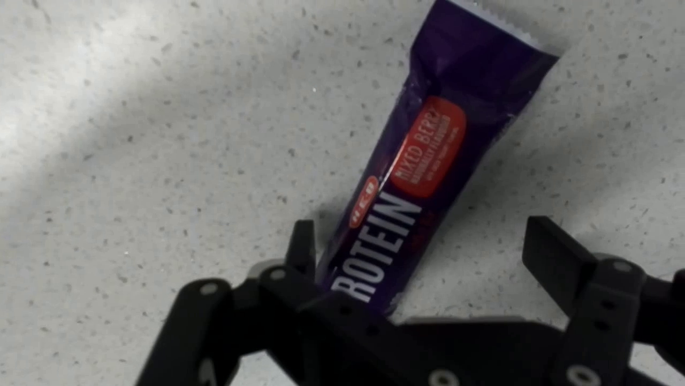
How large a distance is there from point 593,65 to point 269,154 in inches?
5.10

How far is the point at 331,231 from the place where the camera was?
169 millimetres

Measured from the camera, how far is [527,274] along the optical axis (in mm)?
183

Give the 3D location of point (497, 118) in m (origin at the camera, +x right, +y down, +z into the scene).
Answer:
(0.054, -0.025, 0.140)

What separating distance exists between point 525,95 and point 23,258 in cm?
21.3

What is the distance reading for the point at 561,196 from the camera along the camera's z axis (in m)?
0.17

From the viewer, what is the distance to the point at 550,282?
5.49 inches

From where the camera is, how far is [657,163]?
16.6 centimetres

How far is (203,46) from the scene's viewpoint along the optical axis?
0.14m

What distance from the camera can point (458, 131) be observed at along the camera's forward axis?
13.8cm

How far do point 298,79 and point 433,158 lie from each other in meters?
0.06

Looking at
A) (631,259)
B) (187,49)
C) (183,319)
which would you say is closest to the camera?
(183,319)

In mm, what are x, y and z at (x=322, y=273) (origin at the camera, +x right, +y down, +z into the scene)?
(-10, 35, 163)

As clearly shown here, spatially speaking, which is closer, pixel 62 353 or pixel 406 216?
pixel 406 216

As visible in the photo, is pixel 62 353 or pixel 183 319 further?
pixel 62 353

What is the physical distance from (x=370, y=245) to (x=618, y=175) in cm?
11.1

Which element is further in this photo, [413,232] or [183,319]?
[413,232]

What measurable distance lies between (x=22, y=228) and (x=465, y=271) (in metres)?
0.19

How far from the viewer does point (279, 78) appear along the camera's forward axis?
14.5 cm

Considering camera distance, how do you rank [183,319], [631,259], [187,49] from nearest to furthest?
[183,319] < [187,49] < [631,259]

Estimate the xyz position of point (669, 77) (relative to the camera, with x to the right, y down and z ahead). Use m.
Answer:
(0.126, -0.043, 0.153)

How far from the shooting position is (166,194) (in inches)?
6.28

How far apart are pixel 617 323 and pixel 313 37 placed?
0.402 ft
